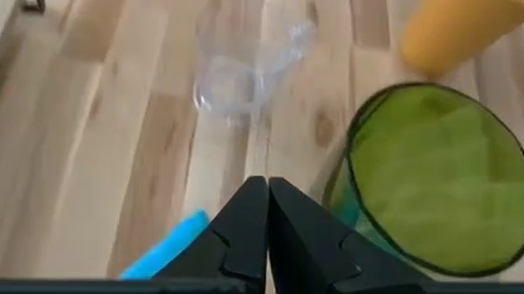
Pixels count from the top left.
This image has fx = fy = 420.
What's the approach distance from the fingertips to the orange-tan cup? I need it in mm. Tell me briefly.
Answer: 225 millimeters ahead.
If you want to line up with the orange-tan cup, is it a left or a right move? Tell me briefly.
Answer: Right!
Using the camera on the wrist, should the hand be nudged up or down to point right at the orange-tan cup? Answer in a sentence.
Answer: The answer is up.
